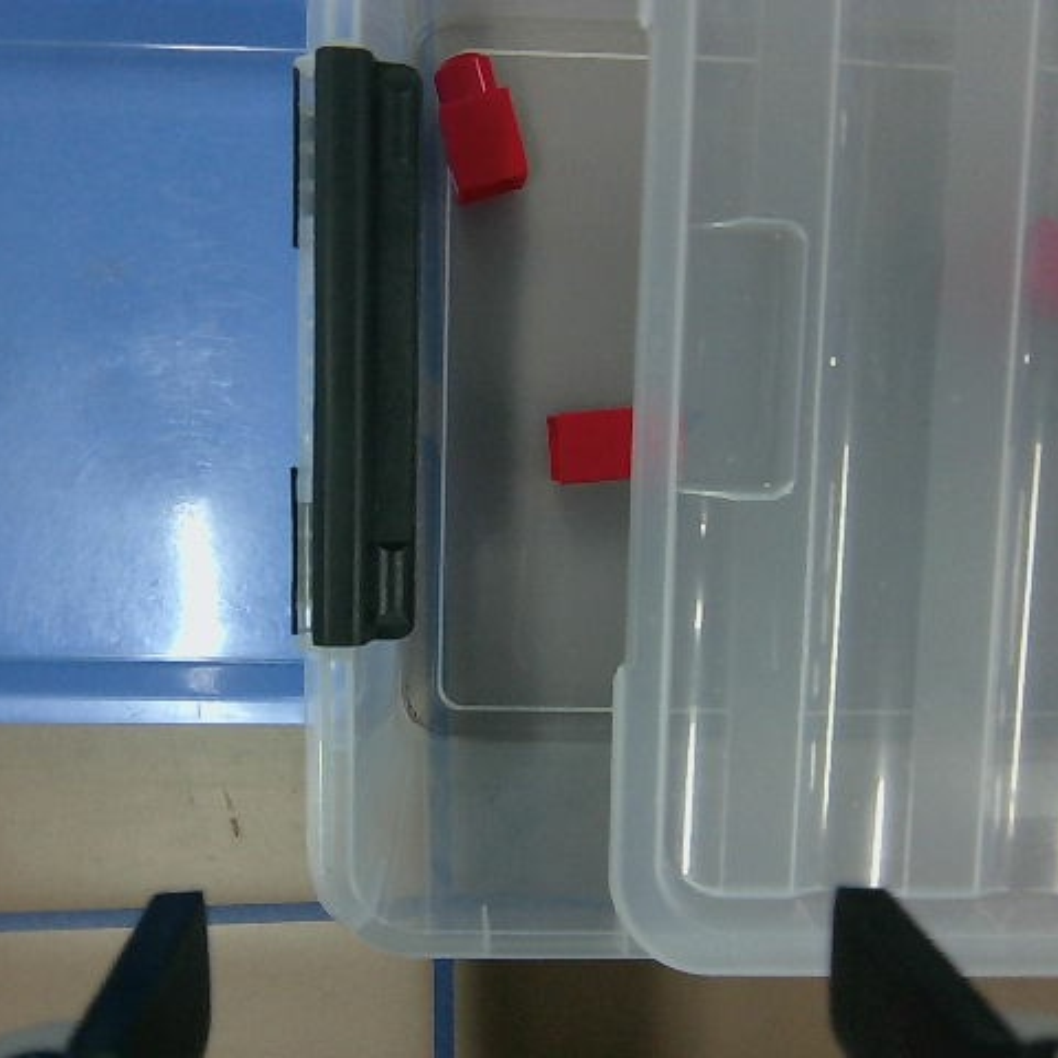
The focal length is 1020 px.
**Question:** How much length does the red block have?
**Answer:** Along its longest axis, the red block measures 6.1cm.

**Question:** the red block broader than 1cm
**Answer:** yes

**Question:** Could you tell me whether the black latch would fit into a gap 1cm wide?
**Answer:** no

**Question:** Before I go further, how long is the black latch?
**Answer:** In real life, the black latch is about 17.7cm long.

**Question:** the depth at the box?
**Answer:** The camera sees the box at a depth of 33.6cm.

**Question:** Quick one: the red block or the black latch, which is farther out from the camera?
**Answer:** Checking the black latch against the red block, the farther from the camera turns out to be the red block.

